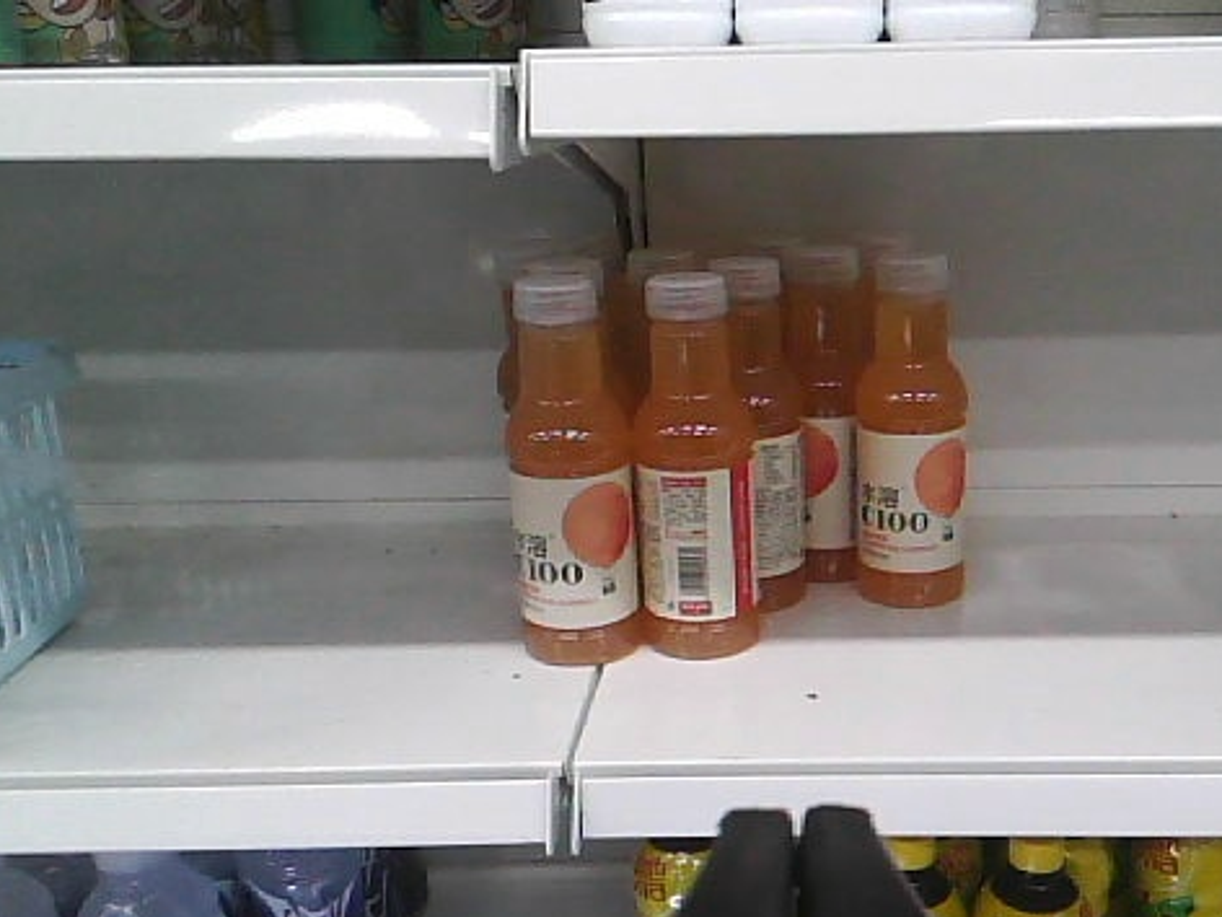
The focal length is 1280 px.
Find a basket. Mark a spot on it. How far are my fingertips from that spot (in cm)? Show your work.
Where the fingertips would meet: pixel (795, 903), depth ~ 12.0 cm
Basket: pixel (27, 542), depth ~ 67.2 cm
Forward = object depth - fingertip depth = 67.2 - 12.0 = 55.2 cm
Right of the fingertips ~ -39.8 cm
Down from the fingertips ~ -5.2 cm
Distance = sqrt(forward**2 + right**2 + down**2) = sqrt(55.2**2 + (-39.8)**2 + (-5.2)**2) = 68.3 cm
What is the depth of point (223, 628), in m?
0.726
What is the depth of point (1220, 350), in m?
0.856
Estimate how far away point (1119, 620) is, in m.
0.723
